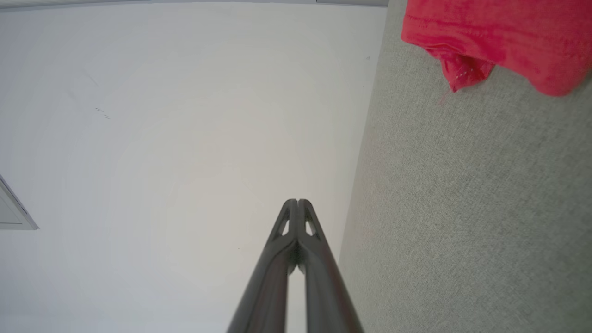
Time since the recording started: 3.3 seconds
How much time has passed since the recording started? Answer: 3.3 seconds
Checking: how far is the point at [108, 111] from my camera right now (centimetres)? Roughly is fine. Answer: 51 cm
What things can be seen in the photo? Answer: A red cloth on a grey textured surface, a white wall or panel, and the dark gripper.
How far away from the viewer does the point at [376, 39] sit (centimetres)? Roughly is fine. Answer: 51 cm
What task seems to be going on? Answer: The gripper may be about to pick up or fold the red cloth, though it isn't clear which.
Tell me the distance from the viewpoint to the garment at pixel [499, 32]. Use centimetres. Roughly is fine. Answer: 12 cm
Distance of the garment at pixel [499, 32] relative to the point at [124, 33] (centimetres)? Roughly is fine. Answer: 62 cm
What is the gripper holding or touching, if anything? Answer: Nothing that can be seen
